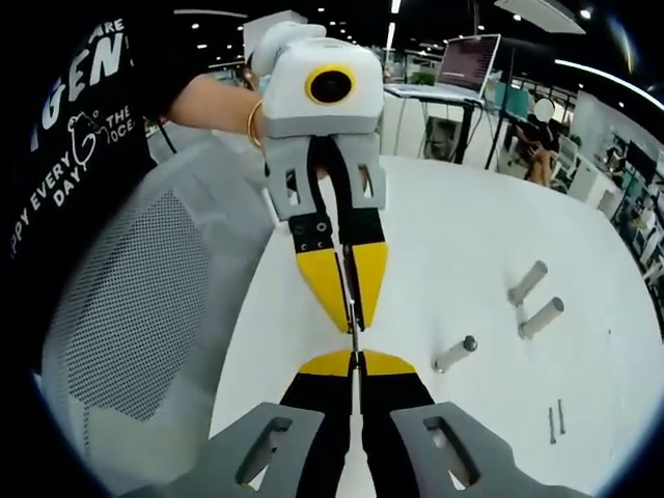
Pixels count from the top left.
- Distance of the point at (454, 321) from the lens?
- About 20.6 centimeters.
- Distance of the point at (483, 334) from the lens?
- About 19.2 centimeters.
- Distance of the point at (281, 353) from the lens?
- About 18.7 centimeters.
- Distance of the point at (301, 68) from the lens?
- About 8.2 centimeters.
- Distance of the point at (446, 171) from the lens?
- About 44.0 centimeters.
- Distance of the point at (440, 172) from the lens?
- About 43.2 centimeters.
